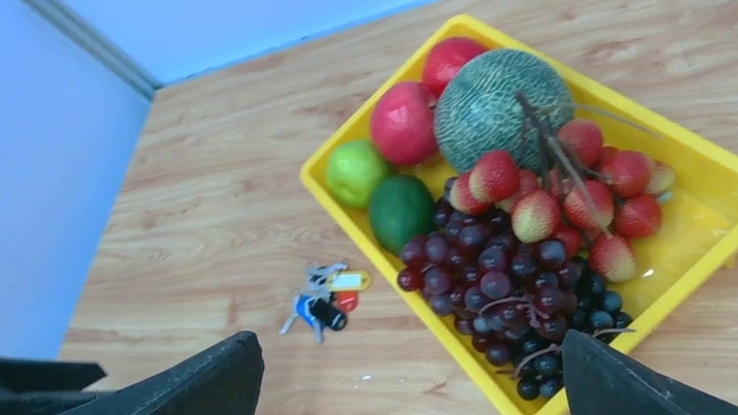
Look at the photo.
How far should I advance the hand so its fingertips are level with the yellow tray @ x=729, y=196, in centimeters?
21.0 cm from the fingertips.

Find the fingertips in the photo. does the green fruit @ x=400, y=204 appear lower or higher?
The green fruit @ x=400, y=204 is higher in the photo.

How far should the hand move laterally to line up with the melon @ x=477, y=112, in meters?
Around 0.057 m to the right.

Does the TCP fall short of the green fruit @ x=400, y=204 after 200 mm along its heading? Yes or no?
Yes

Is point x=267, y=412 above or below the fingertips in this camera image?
Point x=267, y=412 appears below the fingertips in the camera image.

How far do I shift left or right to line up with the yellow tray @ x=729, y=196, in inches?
9.6 in to the right to line up with the yellow tray @ x=729, y=196.

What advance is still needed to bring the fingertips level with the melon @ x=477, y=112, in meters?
The melon @ x=477, y=112 is 0.277 m ahead.

